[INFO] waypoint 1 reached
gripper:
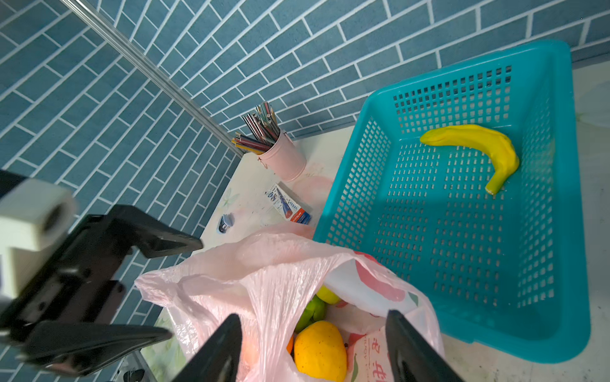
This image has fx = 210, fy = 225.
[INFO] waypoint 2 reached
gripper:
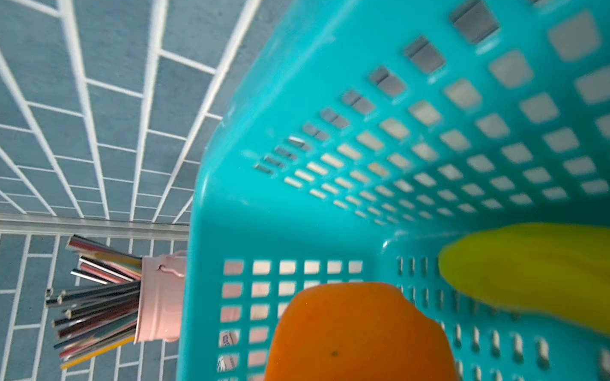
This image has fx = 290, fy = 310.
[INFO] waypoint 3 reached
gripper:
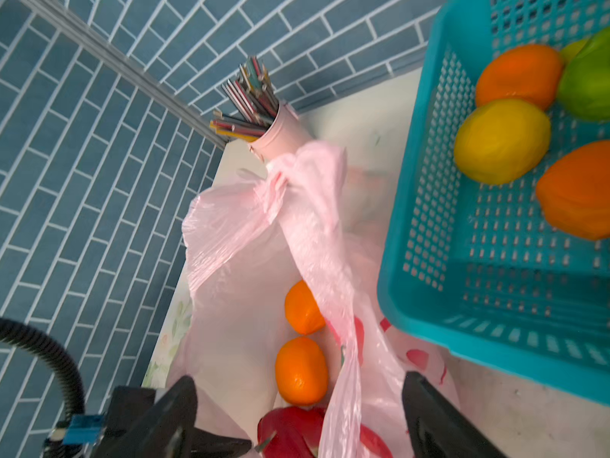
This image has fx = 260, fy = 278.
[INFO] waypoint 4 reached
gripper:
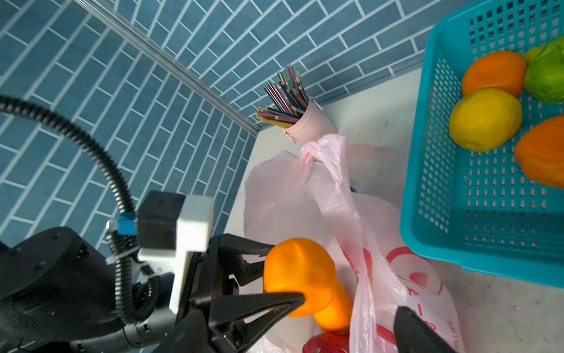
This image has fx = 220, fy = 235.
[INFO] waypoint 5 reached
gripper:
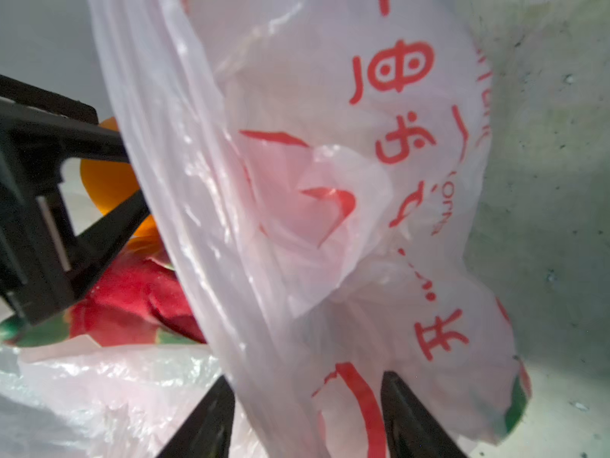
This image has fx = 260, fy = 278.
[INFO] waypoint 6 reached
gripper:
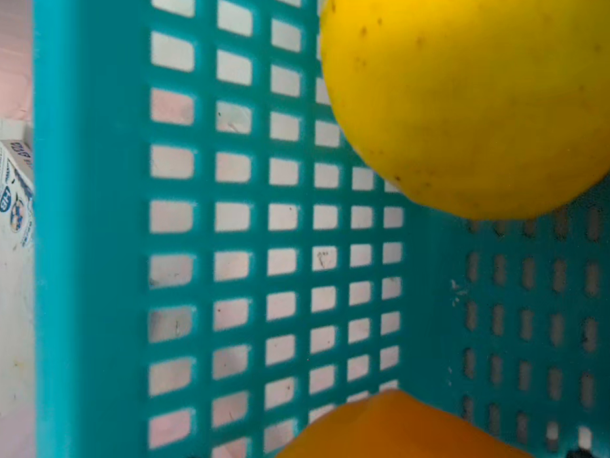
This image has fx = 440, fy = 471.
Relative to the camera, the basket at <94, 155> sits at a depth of 9 cm.
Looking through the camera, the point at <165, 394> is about 10 cm away.
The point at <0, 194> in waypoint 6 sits 37 cm from the camera.
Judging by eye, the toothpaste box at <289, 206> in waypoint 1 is 54 cm from the camera.
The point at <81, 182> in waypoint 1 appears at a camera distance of 59 cm.
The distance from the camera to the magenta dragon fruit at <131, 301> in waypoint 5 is 11 cm.
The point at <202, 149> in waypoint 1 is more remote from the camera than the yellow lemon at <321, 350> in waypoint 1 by 57 cm.
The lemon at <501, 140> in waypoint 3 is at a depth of 25 cm.
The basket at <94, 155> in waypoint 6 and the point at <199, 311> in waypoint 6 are 4 cm apart.
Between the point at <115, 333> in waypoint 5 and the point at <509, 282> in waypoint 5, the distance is 19 cm.
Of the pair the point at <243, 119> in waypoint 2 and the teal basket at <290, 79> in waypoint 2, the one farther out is the point at <243, 119> in waypoint 2.
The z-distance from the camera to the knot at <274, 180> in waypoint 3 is 23 cm.
